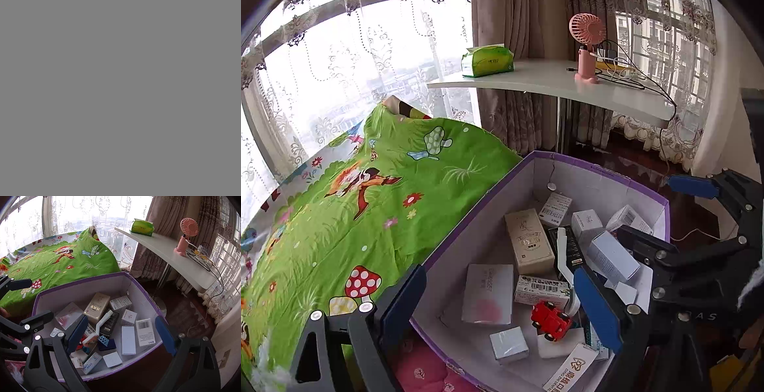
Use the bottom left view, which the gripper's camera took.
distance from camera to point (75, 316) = 0.252 metres
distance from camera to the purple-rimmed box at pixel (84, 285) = 0.270 metres
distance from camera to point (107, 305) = 0.293 metres
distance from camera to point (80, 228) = 0.602 metres
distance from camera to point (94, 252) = 0.379 metres
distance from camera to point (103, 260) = 0.340 metres
